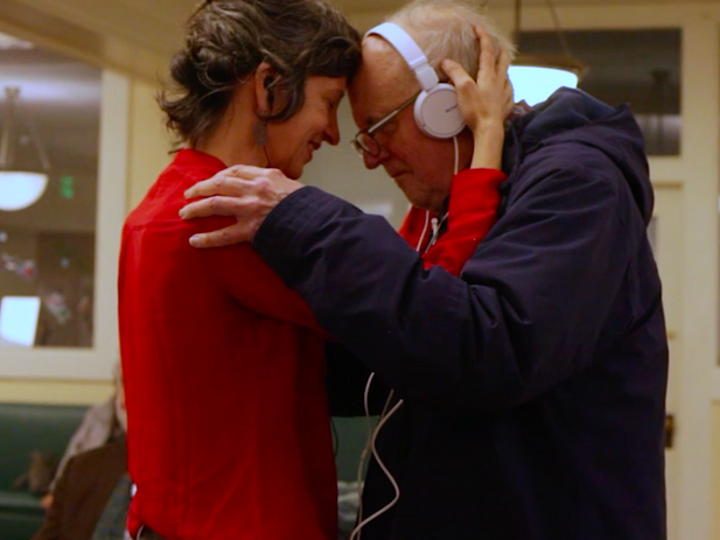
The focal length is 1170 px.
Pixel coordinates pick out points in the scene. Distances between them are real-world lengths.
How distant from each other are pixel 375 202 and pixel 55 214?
181 centimetres

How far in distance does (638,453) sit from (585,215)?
305 mm

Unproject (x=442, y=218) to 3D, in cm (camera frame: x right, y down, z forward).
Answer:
(11, -7, 161)

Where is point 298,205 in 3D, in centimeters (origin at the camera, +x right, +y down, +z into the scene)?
(-7, -7, 132)

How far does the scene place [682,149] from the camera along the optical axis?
19.2ft

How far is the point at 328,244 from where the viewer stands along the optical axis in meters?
1.28

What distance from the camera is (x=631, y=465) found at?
138cm

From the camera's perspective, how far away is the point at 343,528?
8.59 ft

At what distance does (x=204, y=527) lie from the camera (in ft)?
4.52

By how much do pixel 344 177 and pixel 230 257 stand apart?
5.00 m

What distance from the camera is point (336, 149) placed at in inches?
252

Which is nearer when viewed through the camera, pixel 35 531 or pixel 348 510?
pixel 348 510

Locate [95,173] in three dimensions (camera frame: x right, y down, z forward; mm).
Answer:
(-1463, -535, 6480)

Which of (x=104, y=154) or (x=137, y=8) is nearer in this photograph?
(x=137, y=8)

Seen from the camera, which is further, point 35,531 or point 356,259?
point 35,531

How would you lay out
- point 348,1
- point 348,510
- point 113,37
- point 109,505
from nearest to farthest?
1. point 348,510
2. point 109,505
3. point 113,37
4. point 348,1

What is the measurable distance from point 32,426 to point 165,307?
509cm

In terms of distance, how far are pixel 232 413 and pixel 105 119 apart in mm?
5281

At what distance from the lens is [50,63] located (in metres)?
6.71

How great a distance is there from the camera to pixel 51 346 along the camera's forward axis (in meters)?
6.50

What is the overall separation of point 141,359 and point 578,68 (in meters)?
2.40

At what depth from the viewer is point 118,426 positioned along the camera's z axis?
5435 millimetres

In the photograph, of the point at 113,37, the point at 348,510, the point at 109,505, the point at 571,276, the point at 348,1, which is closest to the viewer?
the point at 571,276
